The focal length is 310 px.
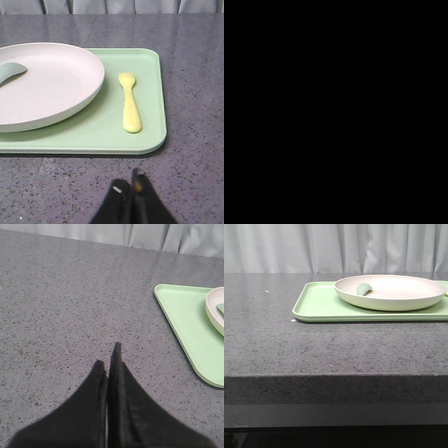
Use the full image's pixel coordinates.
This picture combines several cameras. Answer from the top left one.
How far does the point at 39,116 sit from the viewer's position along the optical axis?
411 mm

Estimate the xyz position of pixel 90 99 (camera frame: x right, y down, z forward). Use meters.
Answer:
(-0.028, -0.016, 0.405)

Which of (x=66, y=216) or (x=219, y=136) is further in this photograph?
(x=219, y=136)

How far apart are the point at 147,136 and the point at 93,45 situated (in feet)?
0.946

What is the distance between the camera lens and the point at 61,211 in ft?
0.953

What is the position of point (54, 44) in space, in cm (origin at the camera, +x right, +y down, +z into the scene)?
(-9.5, -11.2, 52.4)

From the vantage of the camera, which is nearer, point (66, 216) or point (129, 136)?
point (66, 216)

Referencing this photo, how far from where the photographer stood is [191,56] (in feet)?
1.782

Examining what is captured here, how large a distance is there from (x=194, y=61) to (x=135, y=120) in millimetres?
205

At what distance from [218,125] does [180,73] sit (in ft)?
0.454

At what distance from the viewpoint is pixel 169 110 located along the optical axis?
0.414 m

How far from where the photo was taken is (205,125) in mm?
384

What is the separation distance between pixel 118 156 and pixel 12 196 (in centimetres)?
11.6

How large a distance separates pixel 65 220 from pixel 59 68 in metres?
0.288

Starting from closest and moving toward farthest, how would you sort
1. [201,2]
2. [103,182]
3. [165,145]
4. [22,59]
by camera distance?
[103,182] < [165,145] < [22,59] < [201,2]

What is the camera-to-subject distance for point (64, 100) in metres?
0.440

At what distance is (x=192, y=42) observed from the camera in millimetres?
591

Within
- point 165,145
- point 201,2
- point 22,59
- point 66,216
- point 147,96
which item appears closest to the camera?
point 66,216

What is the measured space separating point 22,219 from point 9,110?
0.589 ft

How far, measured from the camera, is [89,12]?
75.2 centimetres

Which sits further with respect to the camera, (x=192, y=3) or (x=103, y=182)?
(x=192, y=3)

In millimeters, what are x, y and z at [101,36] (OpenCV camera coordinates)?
(-20, -154, 633)

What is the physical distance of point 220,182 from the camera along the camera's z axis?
308mm
